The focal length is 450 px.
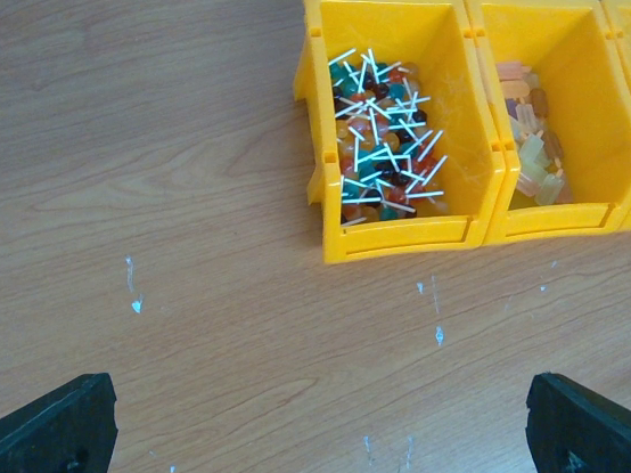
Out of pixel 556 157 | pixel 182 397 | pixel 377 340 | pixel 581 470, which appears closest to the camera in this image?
pixel 581 470

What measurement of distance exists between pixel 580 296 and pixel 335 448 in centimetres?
23.5

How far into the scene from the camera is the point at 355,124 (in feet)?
1.130

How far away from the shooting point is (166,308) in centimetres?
30.6

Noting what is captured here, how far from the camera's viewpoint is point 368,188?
1.123ft

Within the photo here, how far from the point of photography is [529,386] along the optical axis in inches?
13.21

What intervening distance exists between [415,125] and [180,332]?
0.235 metres

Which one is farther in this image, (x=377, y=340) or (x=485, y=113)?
(x=377, y=340)

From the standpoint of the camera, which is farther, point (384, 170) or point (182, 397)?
point (384, 170)

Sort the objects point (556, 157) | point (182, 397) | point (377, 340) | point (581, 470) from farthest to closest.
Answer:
point (556, 157)
point (377, 340)
point (182, 397)
point (581, 470)

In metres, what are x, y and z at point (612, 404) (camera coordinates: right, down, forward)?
(0.050, 0.028, 0.074)

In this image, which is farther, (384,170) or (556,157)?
(556,157)

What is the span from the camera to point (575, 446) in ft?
0.252

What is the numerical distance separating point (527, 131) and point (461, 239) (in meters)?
0.138

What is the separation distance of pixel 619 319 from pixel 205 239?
0.341m

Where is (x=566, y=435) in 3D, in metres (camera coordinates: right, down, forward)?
(0.046, 0.036, 0.079)

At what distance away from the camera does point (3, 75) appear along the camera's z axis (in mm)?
329

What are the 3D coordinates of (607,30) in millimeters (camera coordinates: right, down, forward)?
(226, -159, 341)

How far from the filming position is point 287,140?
355 millimetres

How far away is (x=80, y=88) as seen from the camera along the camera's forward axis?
337mm

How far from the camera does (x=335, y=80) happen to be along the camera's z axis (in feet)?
1.164

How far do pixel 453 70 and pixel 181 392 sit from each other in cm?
29.6

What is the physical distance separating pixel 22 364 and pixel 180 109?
208mm
